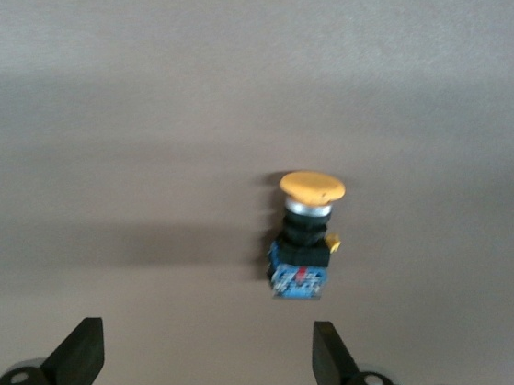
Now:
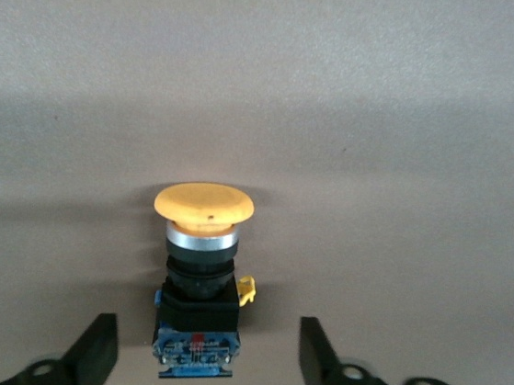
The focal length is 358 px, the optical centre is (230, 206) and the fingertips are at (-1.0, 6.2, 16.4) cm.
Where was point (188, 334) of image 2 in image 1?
[297, 267]
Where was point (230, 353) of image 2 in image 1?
[321, 282]
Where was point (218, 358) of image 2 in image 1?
[313, 285]
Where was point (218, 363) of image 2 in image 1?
[313, 288]
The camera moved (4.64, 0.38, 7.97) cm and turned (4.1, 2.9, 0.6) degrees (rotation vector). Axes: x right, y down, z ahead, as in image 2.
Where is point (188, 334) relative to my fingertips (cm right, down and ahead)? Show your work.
Match in image 1: (297, 267)
Lens distortion: small
Without the rotation = (297, 267) rotated by (-4.1, -2.9, -0.6) degrees = (280, 292)
Parallax in x = 280 - 188 = 92 px
Pixels from centre = 280 - 230 = 50 px
Depth = (focal length * move right - pixels from centre * move ahead) / parallax = (358 * 4.64 - 50 * 7.97) / 92 = (1661.12 - 398.5) / 92 = 1262.62 / 92 = 13.7 cm
Right of the camera = (x - centre x) * depth / focal length = (188 - 230) * 13.7 / 358 = -1.6 cm
Down from the camera = (y - centre y) * depth / focal length = (334 - 206) * 13.7 / 358 = 4.9 cm
Offset = (right, down, depth) - fingertips = (-1.6, 4.9, 13.7) - (-1.0, 6.2, 16.4) = (-0.6, -1.3, -2.7) cm
Would closing now pinch that exact spot? maybe
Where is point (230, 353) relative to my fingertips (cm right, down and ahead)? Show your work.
Match in image 1: (321, 282)
Lens distortion: small
Without the rotation = (321, 282) rotated by (-4.1, -2.9, -0.6) degrees = (304, 307)
Parallax in x = 304 - 230 = 74 px
Pixels from centre = 304 - 230 = 74 px
Depth = (focal length * move right - pixels from centre * move ahead) / parallax = (358 * 4.64 - 74 * 7.97) / 74 = (1661.12 - 589.78) / 74 = 1071.34 / 74 = 14.5 cm
Right of the camera = (x - centre x) * depth / focal length = (230 - 230) * 14.5 / 358 = 0.0 cm
Down from the camera = (y - centre y) * depth / focal length = (353 - 206) * 14.5 / 358 = 6.0 cm
Offset = (right, down, depth) - fingertips = (0.0, 6.0, 14.5) - (-1.0, 6.2, 16.4) = (1.0, -0.2, -1.9) cm
Would closing now pinch that exact spot? yes
